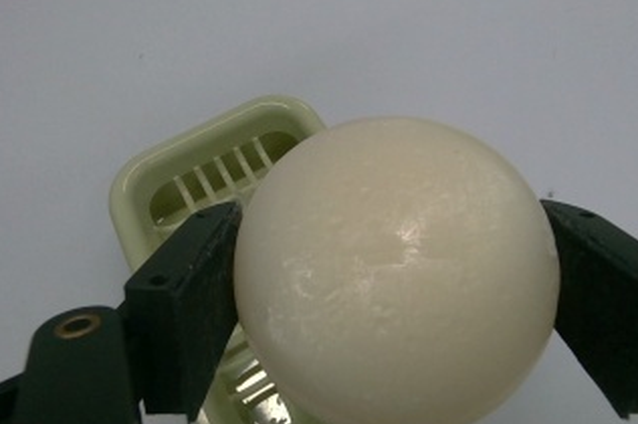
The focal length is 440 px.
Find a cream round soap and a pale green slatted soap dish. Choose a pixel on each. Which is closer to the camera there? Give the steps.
Cream round soap: pixel (398, 273), depth ≈ 7.2 cm
Pale green slatted soap dish: pixel (204, 168), depth ≈ 17.6 cm
Compare the depths: 7.2 < 17.6
Answer: cream round soap
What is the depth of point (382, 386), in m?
0.07
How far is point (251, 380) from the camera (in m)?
0.14
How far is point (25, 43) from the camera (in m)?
0.23
